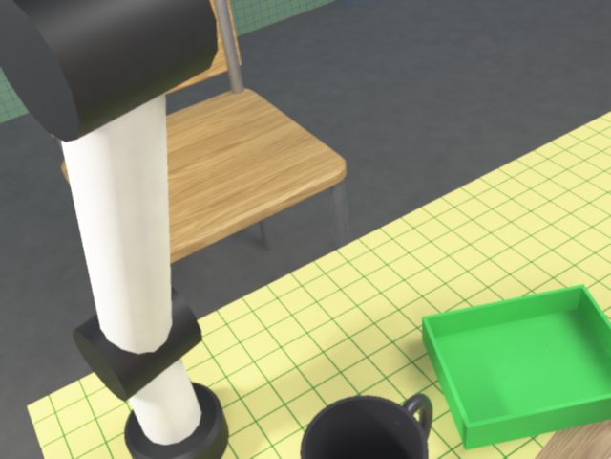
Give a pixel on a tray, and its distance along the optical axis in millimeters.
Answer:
(522, 364), 566 millimeters

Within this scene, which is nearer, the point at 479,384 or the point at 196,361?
the point at 479,384

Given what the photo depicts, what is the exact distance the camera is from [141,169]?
0.973 ft

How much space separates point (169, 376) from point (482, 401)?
9.84 inches

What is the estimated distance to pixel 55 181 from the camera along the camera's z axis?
2.150 metres

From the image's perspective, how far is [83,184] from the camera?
0.303 metres

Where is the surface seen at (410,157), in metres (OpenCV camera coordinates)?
(0.314, -0.215, 2.022)

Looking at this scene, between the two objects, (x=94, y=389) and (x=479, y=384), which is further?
(x=94, y=389)

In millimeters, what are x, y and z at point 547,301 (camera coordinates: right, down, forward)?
(212, 63, 593)

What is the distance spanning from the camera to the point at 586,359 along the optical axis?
0.563m

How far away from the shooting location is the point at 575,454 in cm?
50.3

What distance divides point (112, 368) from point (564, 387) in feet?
1.155

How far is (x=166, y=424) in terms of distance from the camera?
0.494m

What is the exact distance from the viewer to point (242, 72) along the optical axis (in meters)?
2.581

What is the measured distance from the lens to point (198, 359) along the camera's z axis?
24.26 inches

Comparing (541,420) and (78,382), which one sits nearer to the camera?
(541,420)

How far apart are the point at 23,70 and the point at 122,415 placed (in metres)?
0.398

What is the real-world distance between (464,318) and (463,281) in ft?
0.227
